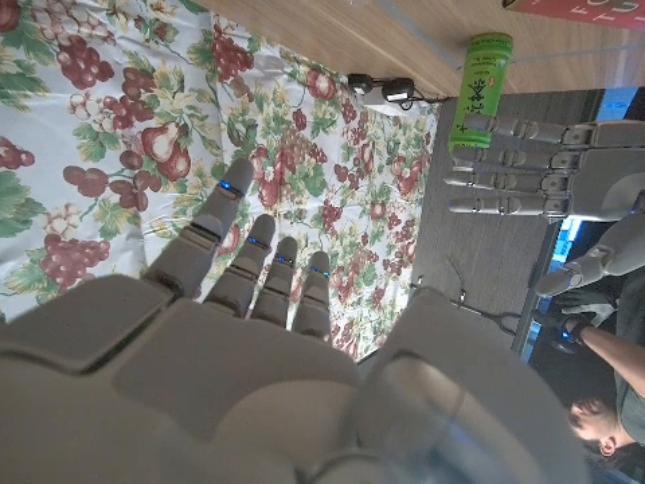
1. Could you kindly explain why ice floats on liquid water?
Ice floats because water expands as it freezes, making ice less dense than liquid water.
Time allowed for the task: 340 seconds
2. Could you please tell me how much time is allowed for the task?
The time allowed for the task is 340 seconds.
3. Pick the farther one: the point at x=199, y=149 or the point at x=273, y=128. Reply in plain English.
Farther: the point at x=273, y=128
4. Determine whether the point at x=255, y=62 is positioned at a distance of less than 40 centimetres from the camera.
no
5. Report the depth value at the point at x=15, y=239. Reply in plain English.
Somewhere near 38.8 centimetres.
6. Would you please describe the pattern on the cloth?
Red fruit and green leaves on white
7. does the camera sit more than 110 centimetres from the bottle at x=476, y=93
no
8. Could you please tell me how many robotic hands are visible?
Two robotic hands
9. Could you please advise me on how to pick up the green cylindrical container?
Grip it gently around its sides and keep it steady so that it isn't squeezed or dropped.
